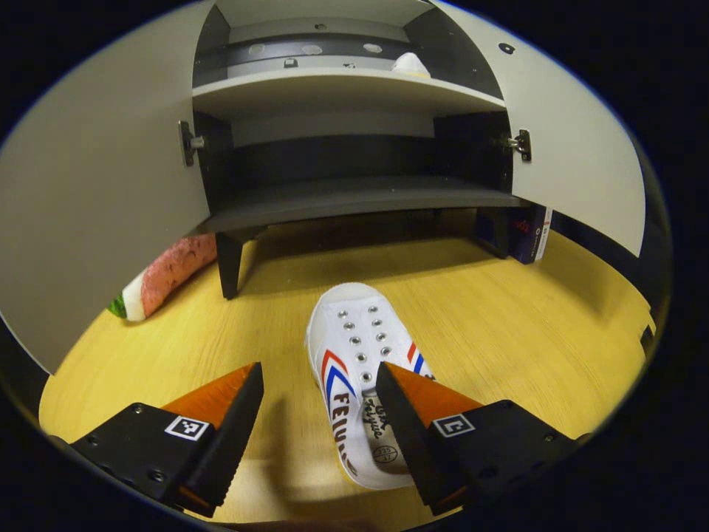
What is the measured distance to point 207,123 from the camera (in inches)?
8.86

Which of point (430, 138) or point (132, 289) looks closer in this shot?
point (132, 289)

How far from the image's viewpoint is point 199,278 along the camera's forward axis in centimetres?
34.4

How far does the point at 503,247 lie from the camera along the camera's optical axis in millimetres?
355

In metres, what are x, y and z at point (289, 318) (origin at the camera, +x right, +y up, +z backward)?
(-0.075, -0.071, -0.265)

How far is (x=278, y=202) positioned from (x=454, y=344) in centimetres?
28.5

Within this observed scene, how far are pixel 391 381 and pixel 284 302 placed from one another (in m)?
0.205

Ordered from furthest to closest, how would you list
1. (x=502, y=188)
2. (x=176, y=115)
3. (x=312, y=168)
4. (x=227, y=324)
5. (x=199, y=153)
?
1. (x=312, y=168)
2. (x=502, y=188)
3. (x=227, y=324)
4. (x=199, y=153)
5. (x=176, y=115)

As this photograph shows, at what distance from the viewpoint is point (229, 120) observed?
32.4cm

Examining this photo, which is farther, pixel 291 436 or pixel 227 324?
pixel 227 324

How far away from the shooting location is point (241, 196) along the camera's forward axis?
0.350 m

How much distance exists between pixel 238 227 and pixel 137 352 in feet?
0.768

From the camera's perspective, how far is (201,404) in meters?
0.078

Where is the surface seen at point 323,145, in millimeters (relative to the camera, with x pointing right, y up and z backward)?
(-56, 285, -431)

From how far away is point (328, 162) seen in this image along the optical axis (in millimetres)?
454

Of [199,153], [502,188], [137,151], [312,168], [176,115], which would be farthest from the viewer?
[312,168]

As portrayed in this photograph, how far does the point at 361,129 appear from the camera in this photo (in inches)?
16.93

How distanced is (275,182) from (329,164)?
0.121 metres

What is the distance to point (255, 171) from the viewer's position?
0.422 meters

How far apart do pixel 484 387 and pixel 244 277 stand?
1.191 ft

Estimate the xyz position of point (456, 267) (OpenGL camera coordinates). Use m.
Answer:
(0.163, -0.003, -0.352)

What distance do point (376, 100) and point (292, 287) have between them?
15.20 inches

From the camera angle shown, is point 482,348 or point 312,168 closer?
point 482,348
